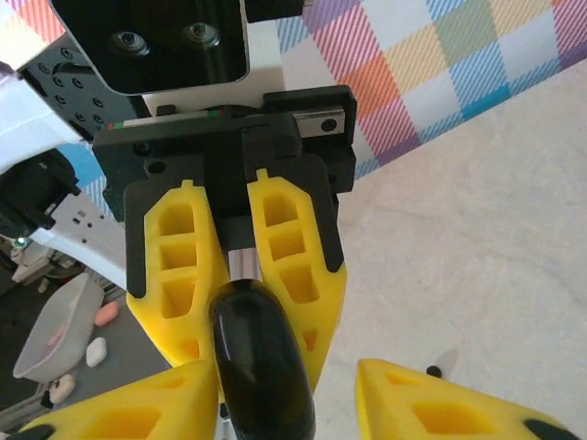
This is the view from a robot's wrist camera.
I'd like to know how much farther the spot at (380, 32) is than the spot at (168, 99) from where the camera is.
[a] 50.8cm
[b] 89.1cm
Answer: a
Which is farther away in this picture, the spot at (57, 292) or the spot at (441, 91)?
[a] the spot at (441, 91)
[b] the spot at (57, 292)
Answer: b
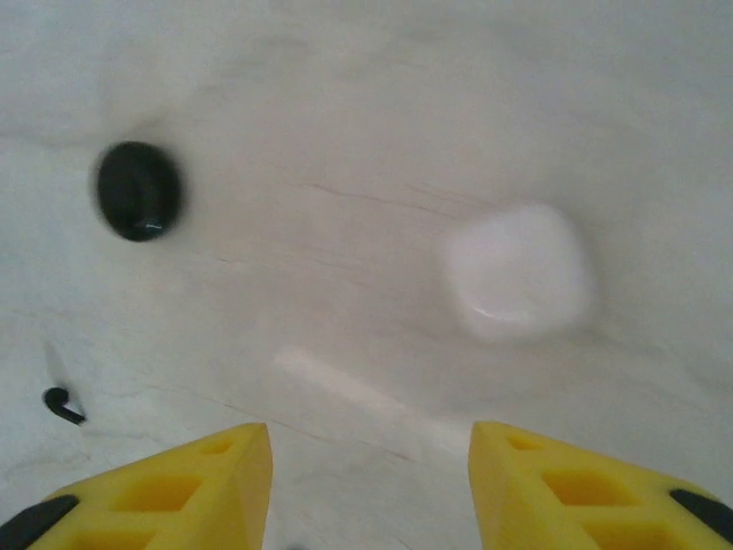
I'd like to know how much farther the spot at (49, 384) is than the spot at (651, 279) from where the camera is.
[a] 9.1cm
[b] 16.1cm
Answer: b
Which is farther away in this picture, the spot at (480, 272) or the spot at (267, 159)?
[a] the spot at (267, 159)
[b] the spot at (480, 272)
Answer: a
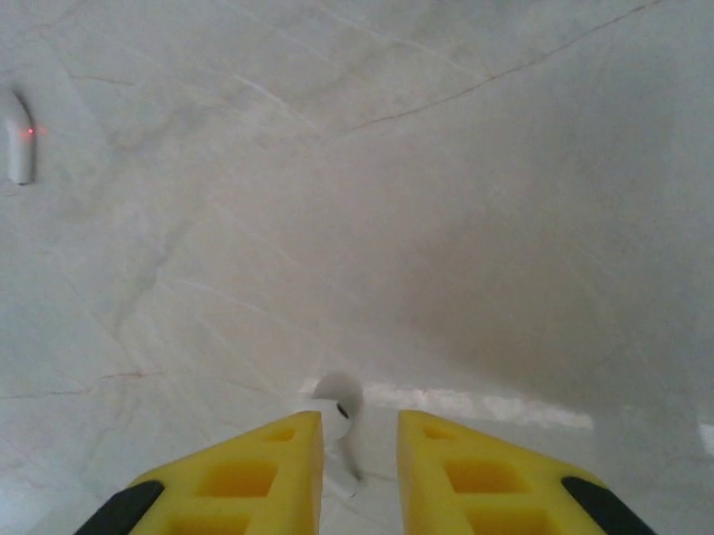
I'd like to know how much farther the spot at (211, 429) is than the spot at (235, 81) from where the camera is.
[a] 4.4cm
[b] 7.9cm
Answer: a
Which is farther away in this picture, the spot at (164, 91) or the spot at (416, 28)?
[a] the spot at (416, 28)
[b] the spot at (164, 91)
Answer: b
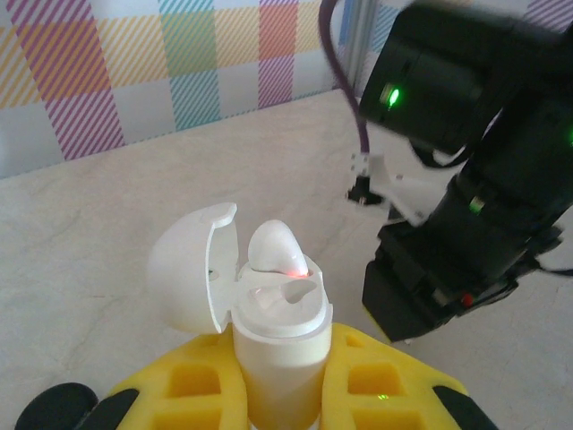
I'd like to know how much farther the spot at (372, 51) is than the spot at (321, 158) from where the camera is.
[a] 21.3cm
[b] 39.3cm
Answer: a
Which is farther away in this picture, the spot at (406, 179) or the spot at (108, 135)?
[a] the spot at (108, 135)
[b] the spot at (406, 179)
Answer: a
